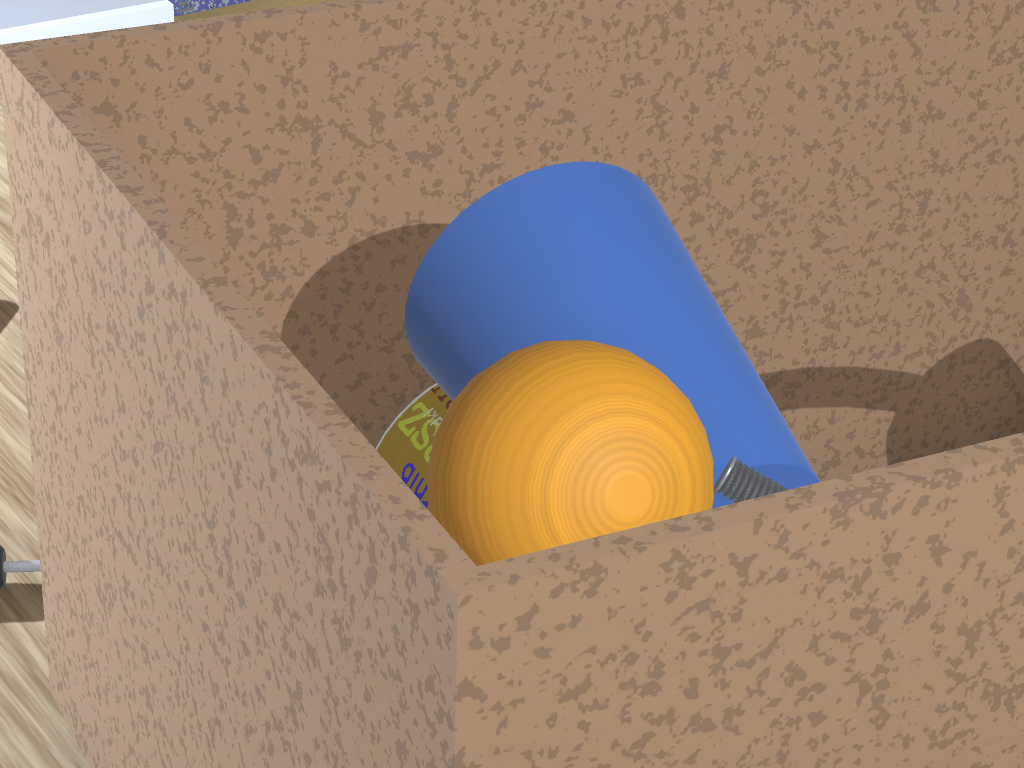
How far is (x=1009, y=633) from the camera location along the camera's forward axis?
0.477 metres

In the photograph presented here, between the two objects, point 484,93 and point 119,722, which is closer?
point 119,722

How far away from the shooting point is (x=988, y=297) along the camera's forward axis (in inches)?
33.29

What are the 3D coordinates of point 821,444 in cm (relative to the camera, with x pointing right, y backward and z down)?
(11.3, -84.0, 2.2)

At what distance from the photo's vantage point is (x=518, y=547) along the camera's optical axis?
0.517 meters

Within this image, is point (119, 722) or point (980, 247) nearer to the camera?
point (119, 722)

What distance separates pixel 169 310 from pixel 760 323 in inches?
12.35

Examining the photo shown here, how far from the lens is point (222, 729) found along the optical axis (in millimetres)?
563

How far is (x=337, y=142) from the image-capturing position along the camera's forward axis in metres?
0.694

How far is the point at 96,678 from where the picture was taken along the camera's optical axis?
679 mm

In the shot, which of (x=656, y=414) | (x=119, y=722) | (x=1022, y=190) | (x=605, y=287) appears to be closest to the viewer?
(x=656, y=414)

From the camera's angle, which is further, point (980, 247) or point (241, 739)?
point (980, 247)

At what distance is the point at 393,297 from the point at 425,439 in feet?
0.215

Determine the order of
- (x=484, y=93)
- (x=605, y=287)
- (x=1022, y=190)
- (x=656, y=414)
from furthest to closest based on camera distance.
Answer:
1. (x=1022, y=190)
2. (x=484, y=93)
3. (x=605, y=287)
4. (x=656, y=414)

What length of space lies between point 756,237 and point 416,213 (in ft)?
0.428

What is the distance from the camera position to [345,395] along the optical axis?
0.736m

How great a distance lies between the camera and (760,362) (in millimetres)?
809

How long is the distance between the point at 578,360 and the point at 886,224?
1.007 ft

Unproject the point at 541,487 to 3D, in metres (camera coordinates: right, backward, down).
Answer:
(0.007, -0.513, 0.023)

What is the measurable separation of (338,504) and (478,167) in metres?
0.283

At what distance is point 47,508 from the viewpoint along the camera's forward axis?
0.696m

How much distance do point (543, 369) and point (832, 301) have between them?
30.6 centimetres

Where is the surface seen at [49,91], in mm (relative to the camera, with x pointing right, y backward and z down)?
(-122, -610, -77)
